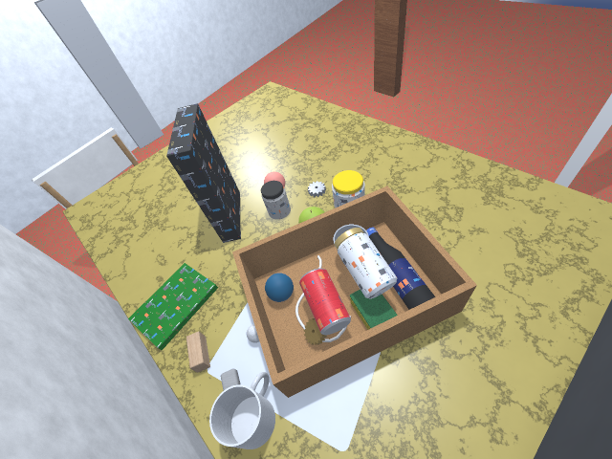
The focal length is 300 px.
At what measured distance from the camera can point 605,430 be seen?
0.364 meters

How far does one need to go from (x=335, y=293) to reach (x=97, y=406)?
591 millimetres

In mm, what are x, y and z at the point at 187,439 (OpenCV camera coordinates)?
(-366, 650, 944)

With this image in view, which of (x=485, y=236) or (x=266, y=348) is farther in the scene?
(x=485, y=236)

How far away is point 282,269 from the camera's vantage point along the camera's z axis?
2.559 feet

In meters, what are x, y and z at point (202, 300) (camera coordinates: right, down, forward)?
(-0.256, 0.176, 0.751)

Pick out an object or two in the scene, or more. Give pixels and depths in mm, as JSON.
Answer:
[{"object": "book", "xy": [172, 305], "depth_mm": 751}, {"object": "jar", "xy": [347, 187], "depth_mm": 791}, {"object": "gear", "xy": [314, 333], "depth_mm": 635}]

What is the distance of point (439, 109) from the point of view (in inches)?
101.18

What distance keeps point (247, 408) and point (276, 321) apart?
0.586 feet

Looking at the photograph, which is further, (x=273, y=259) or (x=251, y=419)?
(x=273, y=259)

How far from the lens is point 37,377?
59.0 centimetres

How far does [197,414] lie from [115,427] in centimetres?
22.8

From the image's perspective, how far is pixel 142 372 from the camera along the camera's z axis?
3.418 ft

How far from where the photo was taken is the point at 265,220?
35.37 inches

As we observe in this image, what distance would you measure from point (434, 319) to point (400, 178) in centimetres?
45.2

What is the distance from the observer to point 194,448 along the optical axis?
932 mm

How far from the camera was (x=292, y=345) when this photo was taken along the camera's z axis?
0.657 metres

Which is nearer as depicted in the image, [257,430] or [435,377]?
[257,430]
